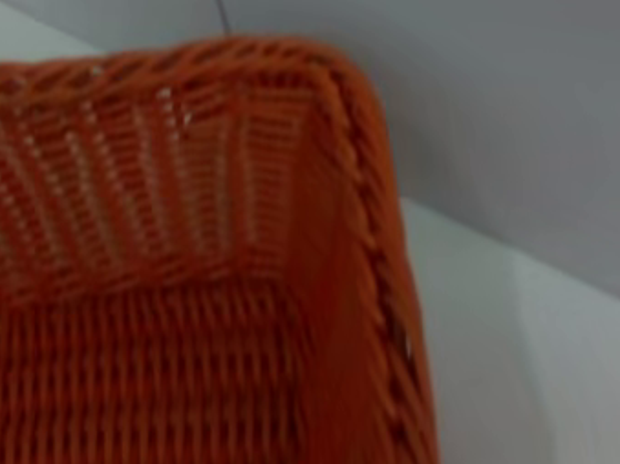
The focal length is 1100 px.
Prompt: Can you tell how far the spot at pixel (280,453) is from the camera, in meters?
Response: roughly 0.400 m

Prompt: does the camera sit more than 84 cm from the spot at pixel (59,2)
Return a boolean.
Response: false

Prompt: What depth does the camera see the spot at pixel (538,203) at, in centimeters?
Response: roughly 38.8 cm

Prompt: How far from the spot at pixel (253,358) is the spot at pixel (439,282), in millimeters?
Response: roughly 77 mm

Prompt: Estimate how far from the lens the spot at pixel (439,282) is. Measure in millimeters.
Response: roughly 427 mm

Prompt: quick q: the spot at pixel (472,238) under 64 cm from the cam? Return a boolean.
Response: true

